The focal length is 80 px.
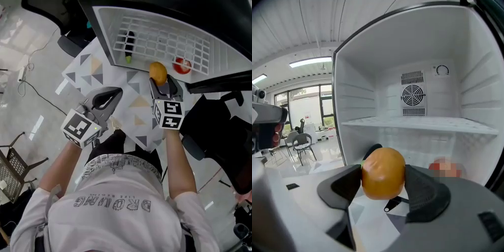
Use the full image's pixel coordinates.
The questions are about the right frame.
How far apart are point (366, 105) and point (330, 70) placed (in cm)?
366.0

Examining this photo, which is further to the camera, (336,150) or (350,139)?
(336,150)

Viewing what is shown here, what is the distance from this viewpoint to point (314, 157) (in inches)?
64.74

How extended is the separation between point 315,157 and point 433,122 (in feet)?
8.223

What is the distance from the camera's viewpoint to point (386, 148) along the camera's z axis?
0.108 meters

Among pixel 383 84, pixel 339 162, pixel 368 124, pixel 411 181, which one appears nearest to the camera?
pixel 411 181

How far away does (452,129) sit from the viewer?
0.258 feet

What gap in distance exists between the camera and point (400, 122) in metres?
0.143

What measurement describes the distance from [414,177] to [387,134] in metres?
0.314

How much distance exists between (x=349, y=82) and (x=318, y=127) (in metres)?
3.679

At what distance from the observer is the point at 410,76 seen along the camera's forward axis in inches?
10.34

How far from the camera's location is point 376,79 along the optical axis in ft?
1.133

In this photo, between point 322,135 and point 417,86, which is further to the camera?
point 322,135

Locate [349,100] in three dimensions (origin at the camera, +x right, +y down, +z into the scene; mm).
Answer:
(-98, -87, 251)

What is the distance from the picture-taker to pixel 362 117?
1.000 feet

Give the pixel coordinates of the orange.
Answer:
[383,173]

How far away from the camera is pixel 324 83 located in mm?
2881

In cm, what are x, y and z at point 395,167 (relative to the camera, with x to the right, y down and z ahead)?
(2.1, 5.2, 8.6)
